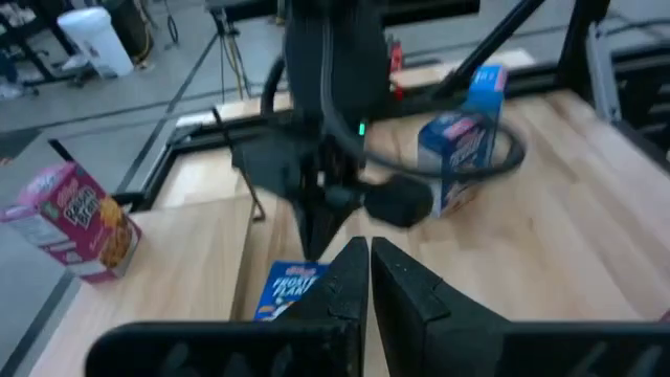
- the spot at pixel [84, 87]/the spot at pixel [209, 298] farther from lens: The spot at pixel [84, 87]
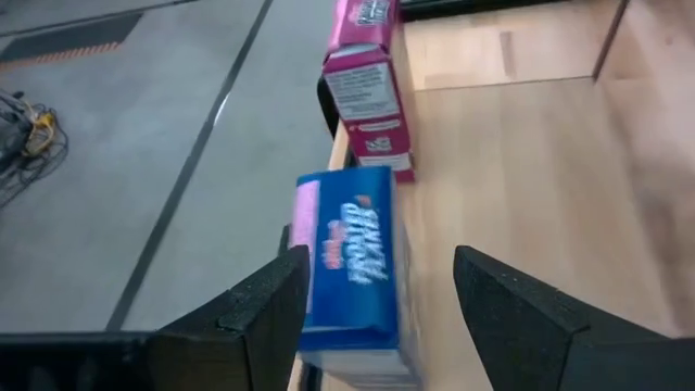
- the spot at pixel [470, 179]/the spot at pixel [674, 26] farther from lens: The spot at pixel [674, 26]
